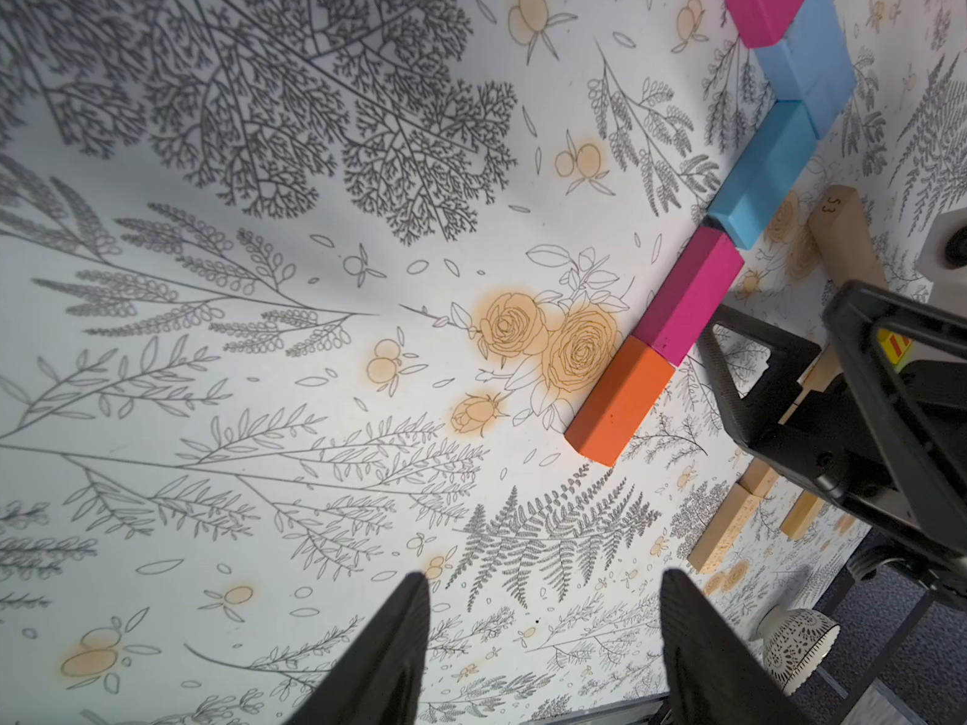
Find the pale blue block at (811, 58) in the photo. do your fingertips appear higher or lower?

lower

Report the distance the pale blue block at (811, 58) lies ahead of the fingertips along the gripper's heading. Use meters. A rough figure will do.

roughly 0.15 m

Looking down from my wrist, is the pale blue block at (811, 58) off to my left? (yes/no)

no

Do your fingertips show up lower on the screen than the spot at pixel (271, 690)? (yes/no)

no

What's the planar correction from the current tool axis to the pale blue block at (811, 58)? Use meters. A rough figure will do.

right by 0.12 m; up by 0.11 m

